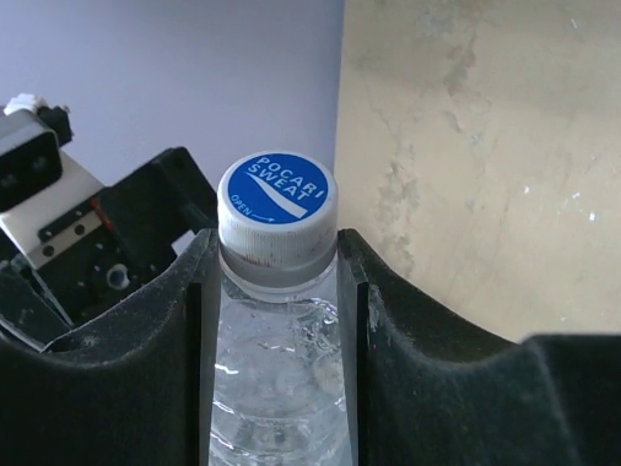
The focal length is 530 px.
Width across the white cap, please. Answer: 2.8 centimeters
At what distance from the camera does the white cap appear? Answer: 12.6 centimeters
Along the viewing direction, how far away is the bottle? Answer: 14.3 centimeters
